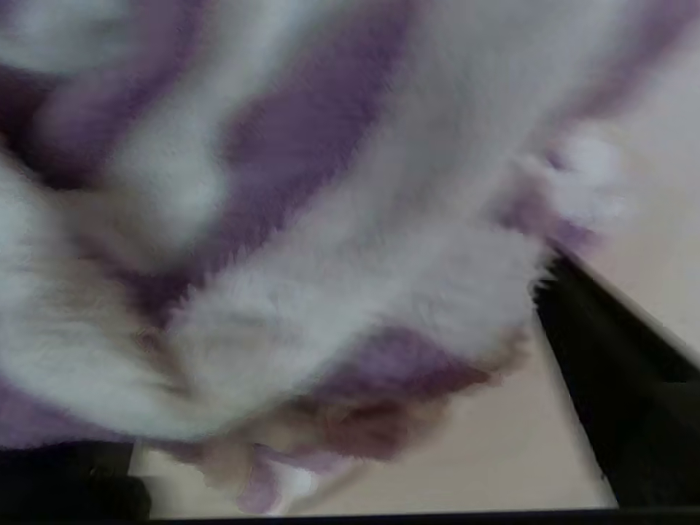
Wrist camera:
Query: Depth of the point at (655, 290) from the viewer?
A) 0.31 m B) 0.15 m
Result: B) 0.15 m
Query: Judging from the image, how far is the point at (693, 55) from the point at (378, 494)?
A) 0.11 m B) 0.28 m C) 0.17 m D) 0.46 m
Result: C) 0.17 m
Query: Estimate depth: the point at (635, 249).
A) 0.31 m B) 0.63 m C) 0.15 m D) 1.31 m
Result: C) 0.15 m
Query: Estimate depth: the point at (378, 494).
A) 0.33 m B) 0.18 m
Result: B) 0.18 m
Query: From this vantage point, how far off is the point at (663, 135)?
A) 0.04 m B) 0.24 m C) 0.08 m D) 0.13 m
Result: D) 0.13 m
Query: Let me know the depth of the point at (693, 55).
A) 0.40 m B) 0.72 m C) 0.23 m D) 0.13 m
Result: D) 0.13 m
Query: What's the straight distance from the point at (663, 135) over to the point at (635, 249)?
A) 0.07 m B) 0.02 m C) 0.03 m
Result: C) 0.03 m
